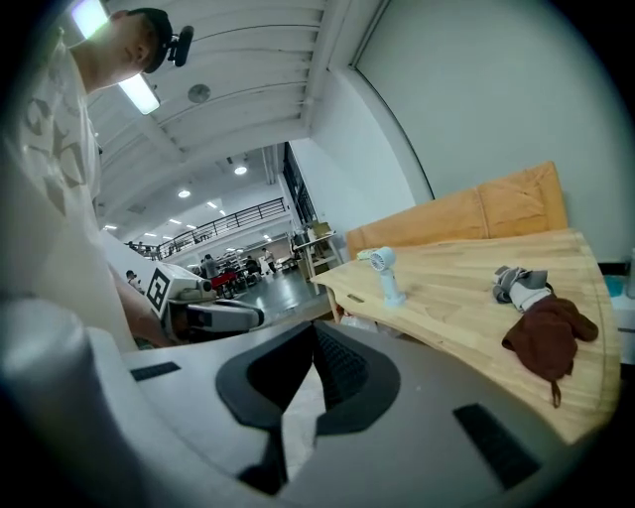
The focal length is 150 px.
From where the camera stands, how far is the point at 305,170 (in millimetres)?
2955

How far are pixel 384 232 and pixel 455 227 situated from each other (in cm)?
66.9

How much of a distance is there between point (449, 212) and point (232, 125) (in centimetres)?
261.1

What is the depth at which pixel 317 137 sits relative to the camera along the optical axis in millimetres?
1928

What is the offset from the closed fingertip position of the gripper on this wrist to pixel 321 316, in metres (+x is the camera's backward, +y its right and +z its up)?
(-1.602, 0.075, -0.739)

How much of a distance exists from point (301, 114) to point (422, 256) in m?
2.523

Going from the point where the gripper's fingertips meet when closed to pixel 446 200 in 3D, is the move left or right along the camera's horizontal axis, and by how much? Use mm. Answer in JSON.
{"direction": "right", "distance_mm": 764}

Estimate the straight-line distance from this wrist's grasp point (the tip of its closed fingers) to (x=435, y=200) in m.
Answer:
1.050

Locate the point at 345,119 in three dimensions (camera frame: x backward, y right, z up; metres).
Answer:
(-1.230, 0.300, 1.324)

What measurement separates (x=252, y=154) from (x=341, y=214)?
4.991 m

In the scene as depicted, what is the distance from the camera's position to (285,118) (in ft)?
6.094

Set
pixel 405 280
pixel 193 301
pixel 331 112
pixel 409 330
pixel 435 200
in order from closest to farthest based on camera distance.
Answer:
pixel 193 301
pixel 409 330
pixel 405 280
pixel 435 200
pixel 331 112

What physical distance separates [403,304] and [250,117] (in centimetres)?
259.1

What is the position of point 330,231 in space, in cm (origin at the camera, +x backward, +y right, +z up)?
(-230.3, 22.7, 28.2)

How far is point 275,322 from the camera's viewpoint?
1804 millimetres

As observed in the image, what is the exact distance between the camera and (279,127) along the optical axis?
6.160ft

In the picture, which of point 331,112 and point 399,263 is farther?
point 331,112

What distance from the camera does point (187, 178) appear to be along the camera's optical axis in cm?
420.9

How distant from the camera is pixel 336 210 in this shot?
7.465ft

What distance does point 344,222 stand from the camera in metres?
2.156

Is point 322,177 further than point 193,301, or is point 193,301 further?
point 322,177

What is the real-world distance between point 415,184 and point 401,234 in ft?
1.357

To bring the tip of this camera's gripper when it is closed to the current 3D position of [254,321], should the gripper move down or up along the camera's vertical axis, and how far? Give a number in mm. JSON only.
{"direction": "down", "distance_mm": 41}

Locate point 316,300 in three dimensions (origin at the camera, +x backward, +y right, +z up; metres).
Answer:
(-2.036, -0.003, -0.703)

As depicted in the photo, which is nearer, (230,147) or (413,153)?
(413,153)

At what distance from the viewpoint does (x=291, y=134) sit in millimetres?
1950

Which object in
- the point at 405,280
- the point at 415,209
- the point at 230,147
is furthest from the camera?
the point at 230,147
